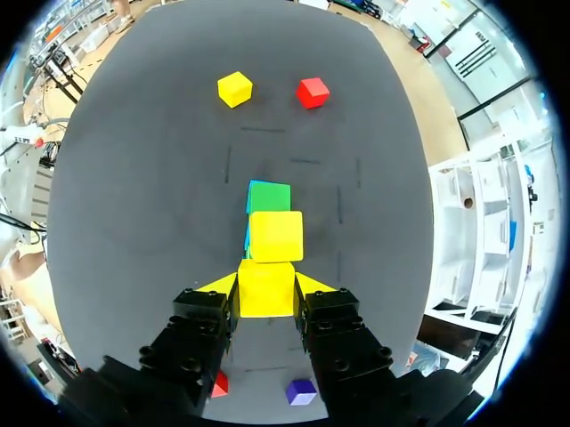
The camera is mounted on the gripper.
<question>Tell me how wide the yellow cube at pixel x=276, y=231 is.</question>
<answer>3.0 cm</answer>
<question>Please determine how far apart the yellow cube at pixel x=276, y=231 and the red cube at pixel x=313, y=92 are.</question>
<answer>18.6 cm</answer>
